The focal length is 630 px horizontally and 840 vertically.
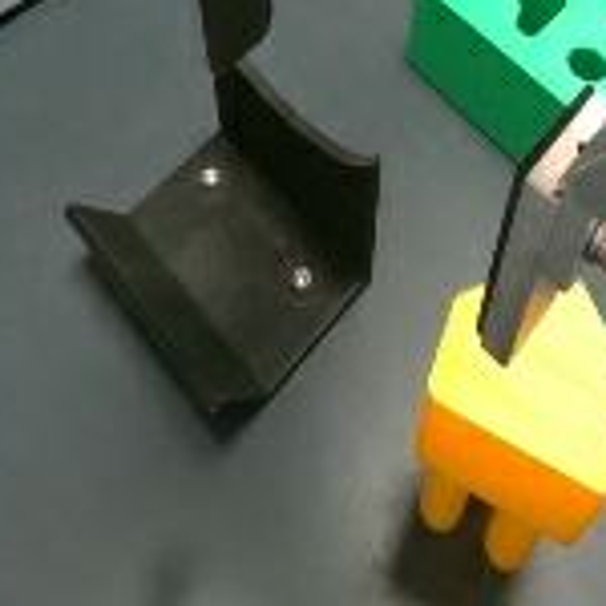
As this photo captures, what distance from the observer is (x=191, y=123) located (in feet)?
1.300

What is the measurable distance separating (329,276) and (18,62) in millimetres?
247

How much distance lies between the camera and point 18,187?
0.378m

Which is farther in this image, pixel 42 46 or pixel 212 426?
pixel 42 46

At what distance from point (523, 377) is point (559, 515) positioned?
3.6cm

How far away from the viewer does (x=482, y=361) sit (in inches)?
8.16

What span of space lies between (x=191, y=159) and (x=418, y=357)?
15.9 centimetres

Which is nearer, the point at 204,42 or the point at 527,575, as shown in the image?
the point at 204,42

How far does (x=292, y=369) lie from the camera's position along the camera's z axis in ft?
1.047

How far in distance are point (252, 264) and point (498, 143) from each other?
0.527 ft

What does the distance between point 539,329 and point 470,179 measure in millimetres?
172

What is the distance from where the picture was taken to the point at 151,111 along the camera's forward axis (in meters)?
0.401

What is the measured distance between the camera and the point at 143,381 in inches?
12.69

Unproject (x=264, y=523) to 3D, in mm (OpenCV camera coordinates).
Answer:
(-17, 75, 291)

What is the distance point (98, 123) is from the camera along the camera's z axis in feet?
1.307

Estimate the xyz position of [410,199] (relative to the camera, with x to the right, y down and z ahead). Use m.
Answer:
(0.063, -0.045, 0.366)

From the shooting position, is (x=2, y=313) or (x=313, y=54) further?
(x=313, y=54)

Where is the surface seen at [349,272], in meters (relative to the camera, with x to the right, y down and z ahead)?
(0.025, -0.012, 0.338)

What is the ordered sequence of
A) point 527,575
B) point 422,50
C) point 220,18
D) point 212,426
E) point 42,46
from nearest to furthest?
1. point 220,18
2. point 527,575
3. point 212,426
4. point 422,50
5. point 42,46

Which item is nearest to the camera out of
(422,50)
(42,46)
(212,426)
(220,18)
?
(220,18)

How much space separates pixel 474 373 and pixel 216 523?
14.1 cm

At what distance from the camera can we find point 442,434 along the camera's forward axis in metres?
0.212

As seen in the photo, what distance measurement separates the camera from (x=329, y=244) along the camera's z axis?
34.5cm
